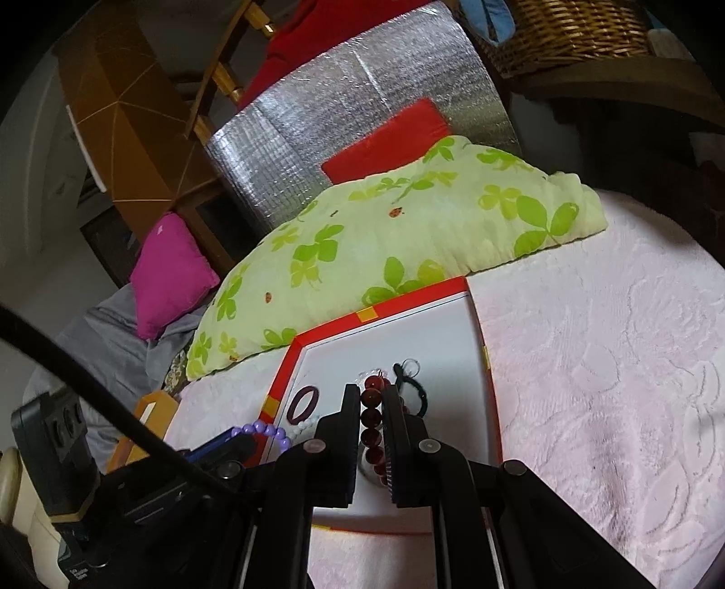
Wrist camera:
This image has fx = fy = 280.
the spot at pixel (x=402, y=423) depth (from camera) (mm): 92
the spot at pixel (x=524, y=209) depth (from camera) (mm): 292
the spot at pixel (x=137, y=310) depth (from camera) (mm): 752
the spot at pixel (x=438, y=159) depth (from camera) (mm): 502
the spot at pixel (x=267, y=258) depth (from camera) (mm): 501
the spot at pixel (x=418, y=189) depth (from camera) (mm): 374
